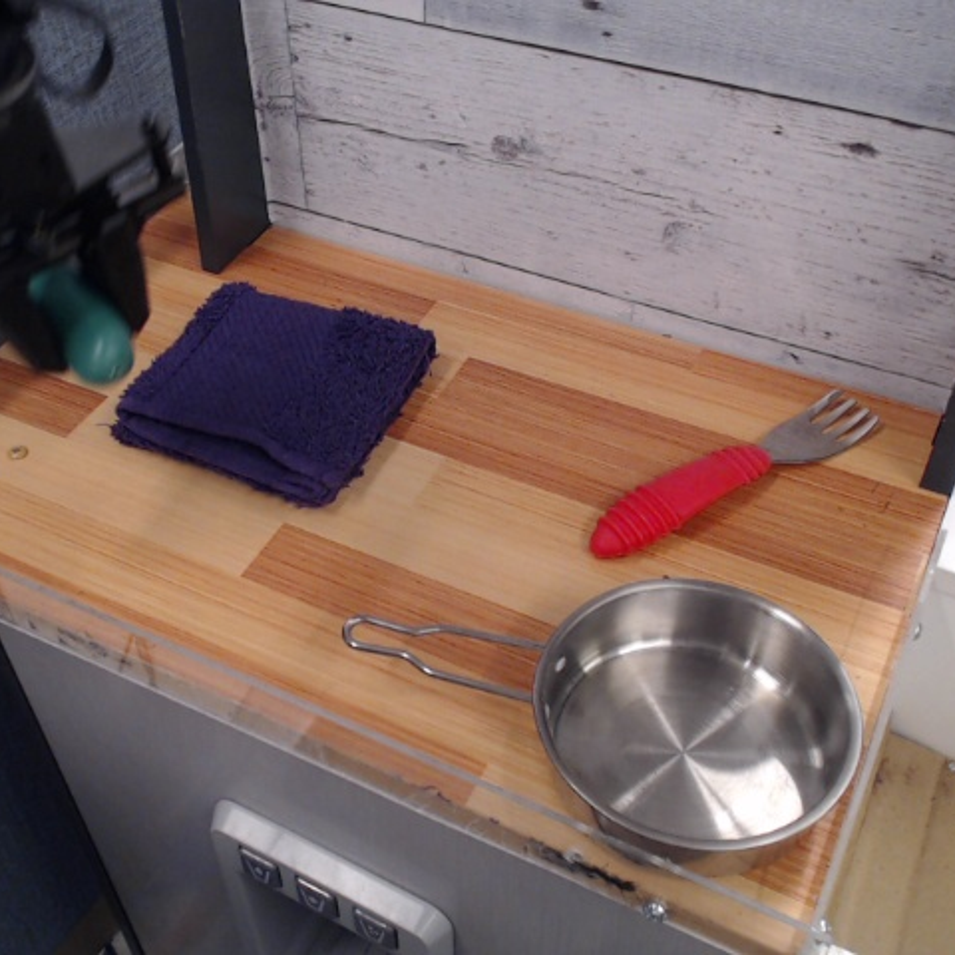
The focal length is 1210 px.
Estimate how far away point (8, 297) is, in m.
0.386
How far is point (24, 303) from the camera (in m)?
0.391
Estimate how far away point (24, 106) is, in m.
0.341
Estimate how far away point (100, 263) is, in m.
0.416
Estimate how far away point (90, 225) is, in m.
0.396
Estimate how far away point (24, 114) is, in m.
0.351
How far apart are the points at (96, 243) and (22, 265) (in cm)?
2.4
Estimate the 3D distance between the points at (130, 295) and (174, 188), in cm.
4.0
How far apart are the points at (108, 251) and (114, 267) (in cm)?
0.7
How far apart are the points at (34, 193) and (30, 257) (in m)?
0.029
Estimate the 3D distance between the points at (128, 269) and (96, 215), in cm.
2.1
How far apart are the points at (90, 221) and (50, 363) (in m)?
0.052
